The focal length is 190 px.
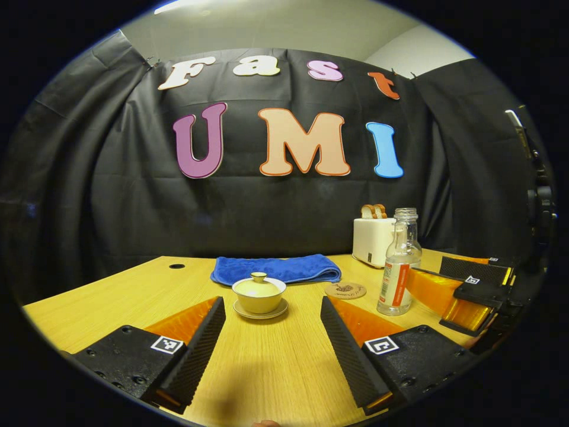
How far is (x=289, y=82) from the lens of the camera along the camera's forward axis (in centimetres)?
66.4

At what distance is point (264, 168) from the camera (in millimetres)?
661

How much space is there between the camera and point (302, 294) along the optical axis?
0.362 meters

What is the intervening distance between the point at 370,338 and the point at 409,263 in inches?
7.86

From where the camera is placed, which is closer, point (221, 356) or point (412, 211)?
point (221, 356)

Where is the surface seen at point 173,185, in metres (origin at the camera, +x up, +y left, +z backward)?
(0.125, 0.425, -0.641)

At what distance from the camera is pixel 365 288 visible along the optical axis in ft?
1.177

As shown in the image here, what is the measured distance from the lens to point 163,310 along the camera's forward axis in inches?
9.19

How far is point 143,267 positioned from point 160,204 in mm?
294

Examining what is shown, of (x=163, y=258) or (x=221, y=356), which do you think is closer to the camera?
(x=221, y=356)

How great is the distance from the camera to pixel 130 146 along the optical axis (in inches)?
20.79

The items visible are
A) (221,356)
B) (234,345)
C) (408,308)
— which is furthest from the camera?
(408,308)

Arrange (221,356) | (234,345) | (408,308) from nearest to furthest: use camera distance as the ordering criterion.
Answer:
(221,356) → (234,345) → (408,308)

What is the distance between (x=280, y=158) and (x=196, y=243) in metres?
0.482

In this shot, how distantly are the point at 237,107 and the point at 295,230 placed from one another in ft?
1.964

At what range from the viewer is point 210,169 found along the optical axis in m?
0.610

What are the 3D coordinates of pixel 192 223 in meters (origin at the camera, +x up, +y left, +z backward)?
(-0.043, 0.346, -0.667)

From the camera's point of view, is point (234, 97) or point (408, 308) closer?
point (408, 308)

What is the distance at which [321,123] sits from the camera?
26.70 inches

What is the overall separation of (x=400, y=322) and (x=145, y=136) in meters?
1.004

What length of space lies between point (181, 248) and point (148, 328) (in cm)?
68.9

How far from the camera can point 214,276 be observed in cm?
43.2

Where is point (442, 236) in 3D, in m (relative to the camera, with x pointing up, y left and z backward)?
(-0.130, -0.839, -0.746)
